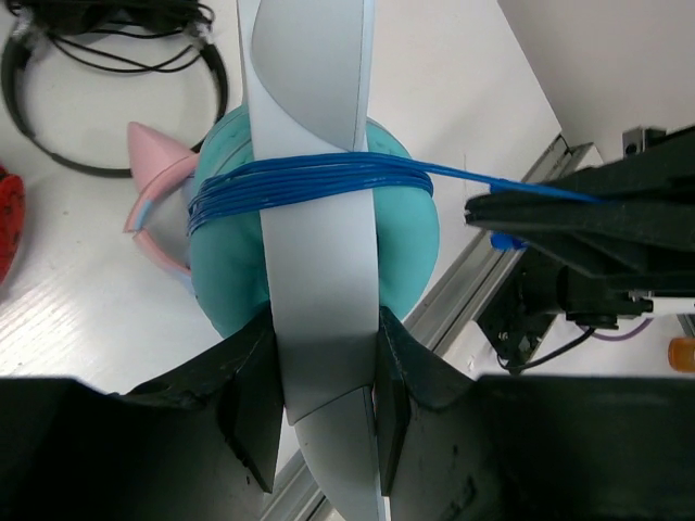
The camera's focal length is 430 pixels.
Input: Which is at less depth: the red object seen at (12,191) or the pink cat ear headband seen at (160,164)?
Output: the red object
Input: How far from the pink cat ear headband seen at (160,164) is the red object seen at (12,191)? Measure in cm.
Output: 8.7 centimeters
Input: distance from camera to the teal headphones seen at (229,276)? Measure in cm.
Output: 12.0 centimeters
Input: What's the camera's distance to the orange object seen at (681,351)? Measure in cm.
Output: 76.3 centimeters
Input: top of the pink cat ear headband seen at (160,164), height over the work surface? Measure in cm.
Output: 5.7 centimeters
